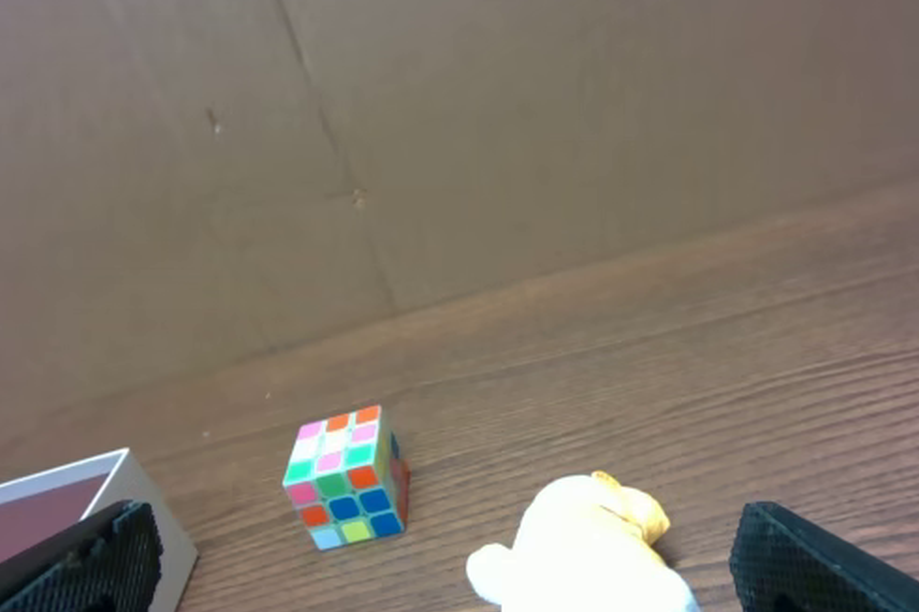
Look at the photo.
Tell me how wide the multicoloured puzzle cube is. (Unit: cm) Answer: 7.5
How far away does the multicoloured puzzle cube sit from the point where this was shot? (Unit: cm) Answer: 34.0
